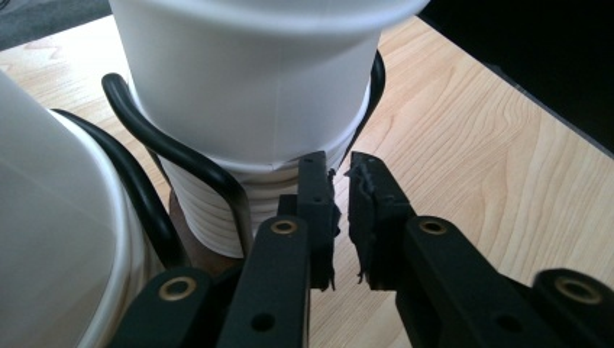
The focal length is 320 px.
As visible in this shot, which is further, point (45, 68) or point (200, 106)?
point (45, 68)

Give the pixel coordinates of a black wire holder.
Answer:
(178, 152)

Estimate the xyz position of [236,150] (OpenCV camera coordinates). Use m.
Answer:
(-0.022, -0.007, 0.097)

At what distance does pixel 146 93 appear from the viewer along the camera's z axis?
89 millimetres

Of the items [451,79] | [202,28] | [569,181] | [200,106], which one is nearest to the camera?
[202,28]

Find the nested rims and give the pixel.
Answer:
(210,218)

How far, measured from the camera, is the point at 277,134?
0.307 ft

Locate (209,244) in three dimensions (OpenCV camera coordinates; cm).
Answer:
(-5.8, 4.1, 18.6)

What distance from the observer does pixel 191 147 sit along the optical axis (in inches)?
3.86

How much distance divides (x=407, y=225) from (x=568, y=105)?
69.6cm

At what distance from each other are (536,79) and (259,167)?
71.0 cm

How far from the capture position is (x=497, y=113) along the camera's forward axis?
12.45 inches

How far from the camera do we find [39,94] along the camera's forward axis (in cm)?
24.0

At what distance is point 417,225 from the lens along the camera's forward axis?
2.81 inches

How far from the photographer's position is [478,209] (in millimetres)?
255

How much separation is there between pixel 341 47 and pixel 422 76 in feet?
0.935

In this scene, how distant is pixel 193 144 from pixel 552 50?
0.704 metres

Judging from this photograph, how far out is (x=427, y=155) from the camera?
0.899ft
